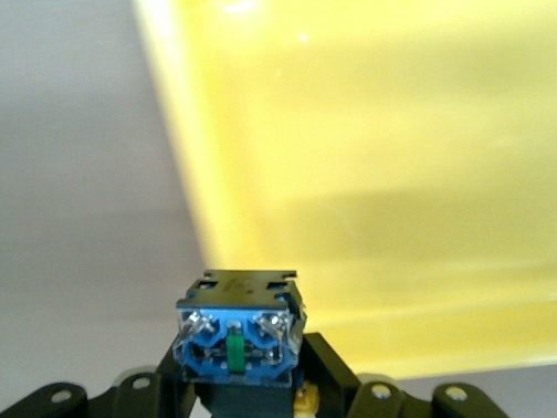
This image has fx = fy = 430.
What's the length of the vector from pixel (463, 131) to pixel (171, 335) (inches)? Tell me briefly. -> Straight line: 9.1 inches.
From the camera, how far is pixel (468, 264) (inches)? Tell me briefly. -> 10.4 inches, roughly.
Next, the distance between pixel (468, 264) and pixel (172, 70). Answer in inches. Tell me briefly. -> ~8.1 inches
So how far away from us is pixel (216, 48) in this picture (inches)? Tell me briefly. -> 8.6 inches or so.
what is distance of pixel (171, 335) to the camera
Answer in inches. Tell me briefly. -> It's roughly 11.9 inches from the lens.
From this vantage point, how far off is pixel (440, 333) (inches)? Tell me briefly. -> Looks like 10.7 inches.
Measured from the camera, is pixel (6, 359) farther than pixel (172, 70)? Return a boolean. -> True
